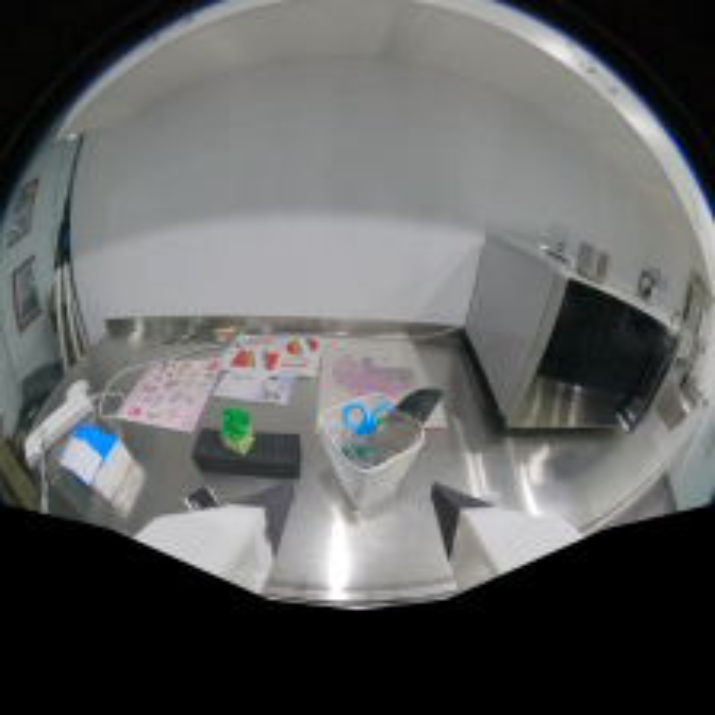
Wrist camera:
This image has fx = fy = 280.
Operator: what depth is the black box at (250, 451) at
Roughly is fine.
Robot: 13 inches.
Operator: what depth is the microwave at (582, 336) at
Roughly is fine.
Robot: 22 inches.
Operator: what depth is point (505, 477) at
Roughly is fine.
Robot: 14 inches.
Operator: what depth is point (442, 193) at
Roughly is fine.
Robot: 21 inches.
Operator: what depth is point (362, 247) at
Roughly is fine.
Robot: 24 inches.
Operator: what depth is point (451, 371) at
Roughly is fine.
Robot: 23 inches.
